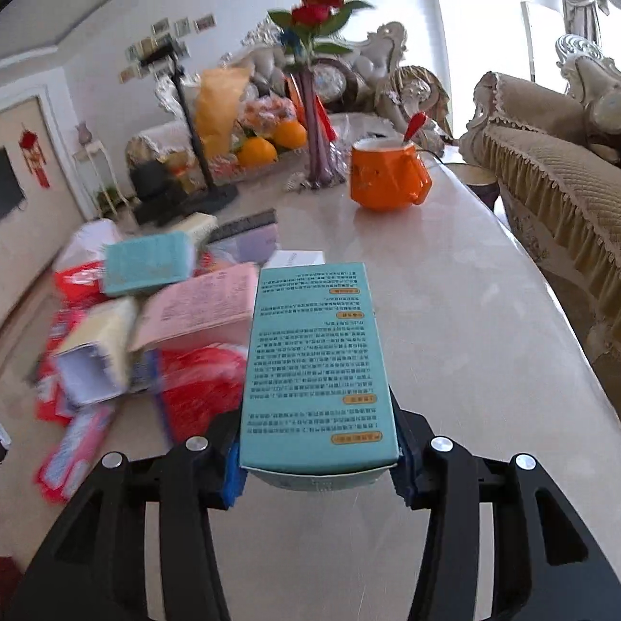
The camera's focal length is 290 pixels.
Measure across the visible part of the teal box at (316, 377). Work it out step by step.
Actual size: about 4.4 cm
Opposite edges: (245, 383), (385, 372)
Size in the image = sqrt((385 - 245)^2 + (383 - 372)^2) = 140 px
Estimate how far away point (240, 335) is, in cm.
18.4
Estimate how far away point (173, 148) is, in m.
1.297
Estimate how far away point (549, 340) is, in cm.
16.9
